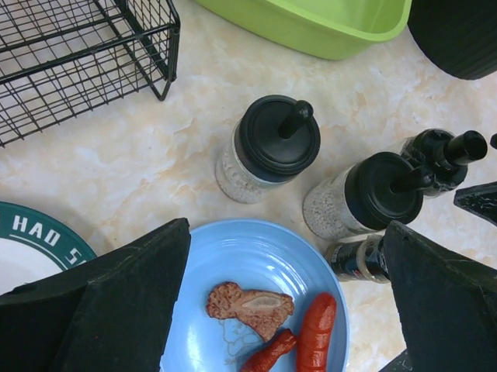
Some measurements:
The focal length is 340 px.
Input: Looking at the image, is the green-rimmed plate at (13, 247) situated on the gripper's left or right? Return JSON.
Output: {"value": "left"}
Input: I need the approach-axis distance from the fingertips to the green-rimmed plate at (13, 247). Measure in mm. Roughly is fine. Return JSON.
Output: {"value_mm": 46}
